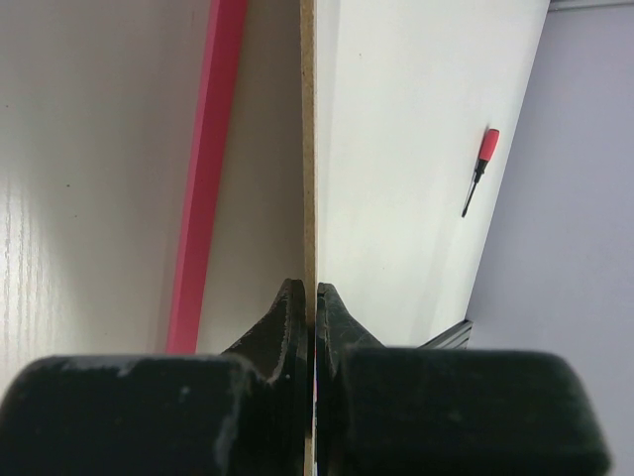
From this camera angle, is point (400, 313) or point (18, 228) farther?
point (400, 313)

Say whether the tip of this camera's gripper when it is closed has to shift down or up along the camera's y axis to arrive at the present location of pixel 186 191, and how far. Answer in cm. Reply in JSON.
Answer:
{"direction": "up", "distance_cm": 5.3}

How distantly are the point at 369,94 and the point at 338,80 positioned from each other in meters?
0.05

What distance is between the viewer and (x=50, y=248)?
0.23 m

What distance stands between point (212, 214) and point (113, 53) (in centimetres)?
11.9

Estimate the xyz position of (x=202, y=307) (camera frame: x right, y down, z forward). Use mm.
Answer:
(-96, 56, 323)

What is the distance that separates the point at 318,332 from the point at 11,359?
23.2 centimetres

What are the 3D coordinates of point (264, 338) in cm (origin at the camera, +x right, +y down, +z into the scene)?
(-1.2, 2.2, 8.7)

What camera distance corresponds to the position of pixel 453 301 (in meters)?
0.82

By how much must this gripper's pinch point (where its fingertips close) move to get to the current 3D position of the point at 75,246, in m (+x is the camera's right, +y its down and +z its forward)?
(-0.146, -0.014, 0.088)

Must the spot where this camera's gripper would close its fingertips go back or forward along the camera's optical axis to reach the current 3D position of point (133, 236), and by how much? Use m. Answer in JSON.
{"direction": "forward", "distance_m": 0.114}

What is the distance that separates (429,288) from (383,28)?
44.4 centimetres

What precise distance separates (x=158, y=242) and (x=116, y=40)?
0.13m

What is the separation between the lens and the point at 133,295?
0.904 feet

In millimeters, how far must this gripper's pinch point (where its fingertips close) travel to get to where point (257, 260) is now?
213

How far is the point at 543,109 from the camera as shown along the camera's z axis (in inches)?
32.34

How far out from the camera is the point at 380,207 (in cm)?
49.3

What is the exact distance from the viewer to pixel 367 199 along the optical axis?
46.5cm

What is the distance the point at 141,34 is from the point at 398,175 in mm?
348

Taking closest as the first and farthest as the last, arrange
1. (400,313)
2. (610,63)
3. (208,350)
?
(208,350) < (400,313) < (610,63)

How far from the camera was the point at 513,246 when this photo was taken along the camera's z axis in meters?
0.89

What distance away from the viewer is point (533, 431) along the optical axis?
0.03 metres

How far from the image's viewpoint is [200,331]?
330 mm

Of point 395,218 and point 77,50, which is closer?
point 77,50

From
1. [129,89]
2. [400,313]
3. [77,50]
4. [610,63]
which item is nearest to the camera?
[77,50]

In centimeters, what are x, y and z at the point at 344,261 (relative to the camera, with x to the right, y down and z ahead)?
(3.1, 2.5, 46.4)

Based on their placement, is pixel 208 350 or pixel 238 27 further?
pixel 208 350
